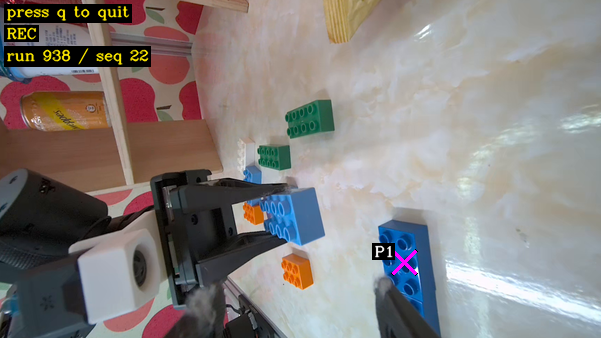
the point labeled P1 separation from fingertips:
0.112 m
